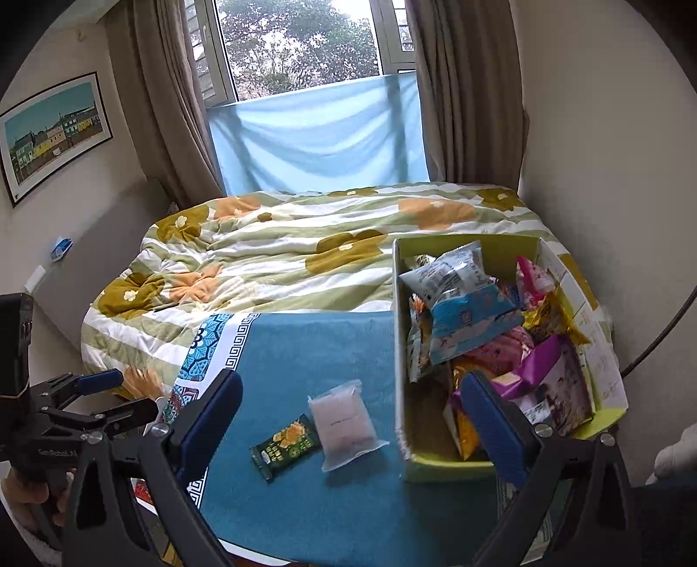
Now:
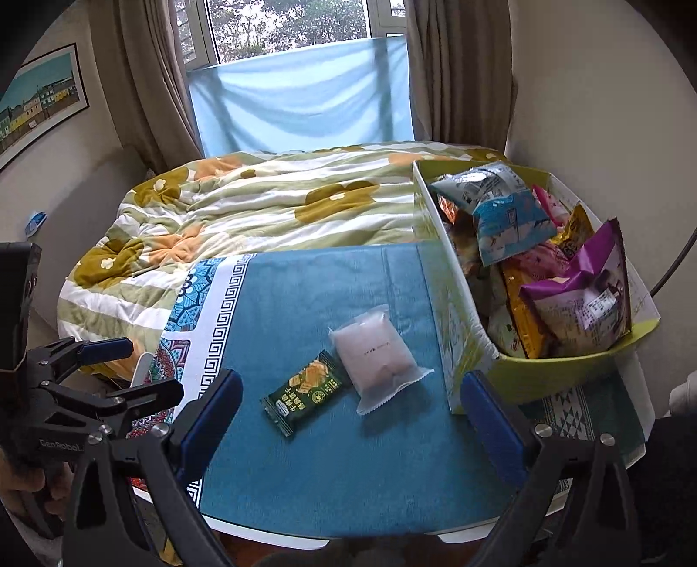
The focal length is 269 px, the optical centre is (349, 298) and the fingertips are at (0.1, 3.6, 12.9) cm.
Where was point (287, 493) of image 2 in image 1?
[263, 522]
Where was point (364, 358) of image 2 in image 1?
[331, 428]
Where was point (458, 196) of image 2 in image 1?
[420, 292]
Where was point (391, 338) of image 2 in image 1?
[356, 412]
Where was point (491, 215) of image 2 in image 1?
[444, 317]
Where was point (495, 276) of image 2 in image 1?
[449, 369]
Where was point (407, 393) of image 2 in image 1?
[367, 458]
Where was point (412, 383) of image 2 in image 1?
[369, 452]
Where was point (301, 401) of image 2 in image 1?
[280, 454]
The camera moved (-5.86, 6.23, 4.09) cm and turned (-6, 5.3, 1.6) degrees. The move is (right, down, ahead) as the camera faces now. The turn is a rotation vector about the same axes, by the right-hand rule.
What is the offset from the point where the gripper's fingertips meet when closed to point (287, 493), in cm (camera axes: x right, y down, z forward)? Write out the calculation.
Match in image 1: (263, 522)
Lens distortion: too large to triangulate
Depth ≈ 20.4 cm
Right of the camera ≈ -5.9 cm
Down from the camera ≈ 18.8 cm
From the fingertips = (right, down, depth) - fingertips = (-5.9, 18.8, 20.4) - (0.1, 3.6, 12.9) = (-6.0, 15.2, 7.5) cm
If I closed now, would that point be between the fingertips? no
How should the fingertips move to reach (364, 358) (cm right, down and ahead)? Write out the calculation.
Match in image 1: (331, 428)
Lens distortion: small
Corrected for the turn = (331, 428) rotated by (6, -5.3, -1.6) degrees = (310, 397)
Shift in x = 310 - 364 = -54 px
Pixels from centre = 310 - 349 = -39 px
Depth = (focal length * move right - pixels from centre * move ahead) / shift = (269 * (-5.86) - (-39) * 4.09) / (-54) = (-1576.34 - (-159.51)) / (-54) = -1416.83 / (-54) = 26.2 cm
Right of the camera = (x - centre x) * depth / focal length = (364 - 349) * 26.2 / 269 = 1.5 cm
Down from the camera = (y - centre y) * depth / focal length = (358 - 298) * 26.2 / 269 = 5.8 cm
From the fingertips = (right, down, depth) - fingertips = (1.5, 5.8, 26.2) - (0.1, 3.6, 12.9) = (1.4, 2.2, 13.3) cm
If I closed now, would that point be between the fingertips? no
